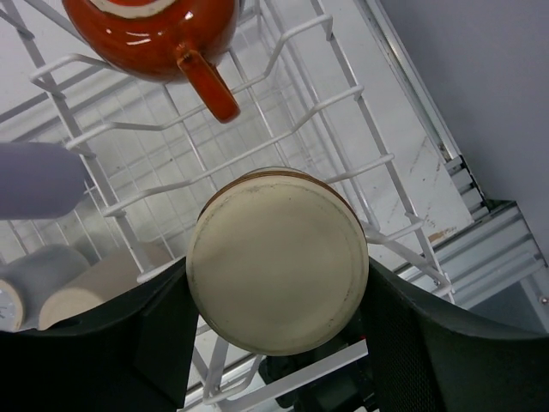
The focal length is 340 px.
Point (x=457, y=157) sits 0.445 m from the camera.
For point (x=181, y=150) versus point (x=170, y=310), the deeper object is point (x=181, y=150).
The distance between the lens and point (x=92, y=214) is 0.431 m.
Point (x=443, y=190) is farther from the camera than point (x=227, y=338) by 0.311 m.
Along the camera's viewing axis, point (x=481, y=68) is 0.352 m out.
The real-world distance between point (x=92, y=214) and point (x=457, y=157) is approximately 0.484 m.
